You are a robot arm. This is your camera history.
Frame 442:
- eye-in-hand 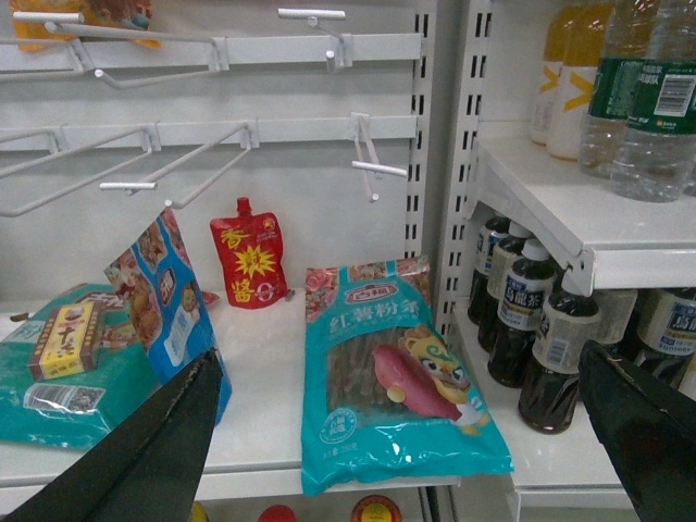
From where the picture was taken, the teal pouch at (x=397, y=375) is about 48 centimeters away.
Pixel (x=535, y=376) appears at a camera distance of 51 centimeters.
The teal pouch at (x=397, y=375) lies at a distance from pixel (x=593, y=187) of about 28 centimeters.
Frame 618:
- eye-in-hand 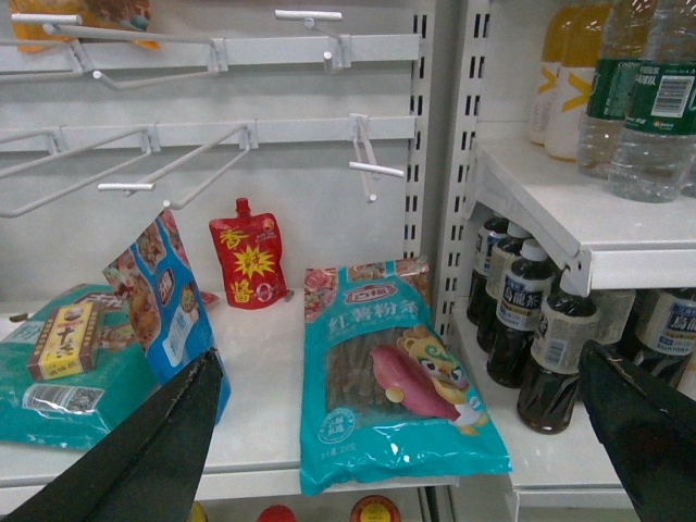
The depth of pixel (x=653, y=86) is 36 centimeters.
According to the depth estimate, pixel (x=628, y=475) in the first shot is 9 centimeters from the camera.
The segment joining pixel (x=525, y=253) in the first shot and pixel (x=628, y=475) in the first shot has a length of 48 centimeters.
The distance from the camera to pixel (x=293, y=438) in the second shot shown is 47 centimeters.
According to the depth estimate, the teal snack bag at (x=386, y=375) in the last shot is 48 centimeters from the camera.
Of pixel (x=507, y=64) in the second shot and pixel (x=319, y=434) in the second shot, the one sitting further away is pixel (x=507, y=64) in the second shot.
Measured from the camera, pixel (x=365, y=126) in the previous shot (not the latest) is 59 centimeters away.
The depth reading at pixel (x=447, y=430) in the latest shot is 43 centimeters.
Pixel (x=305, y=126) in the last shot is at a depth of 59 centimeters.
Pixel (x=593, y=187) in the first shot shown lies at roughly 44 centimeters from the camera.
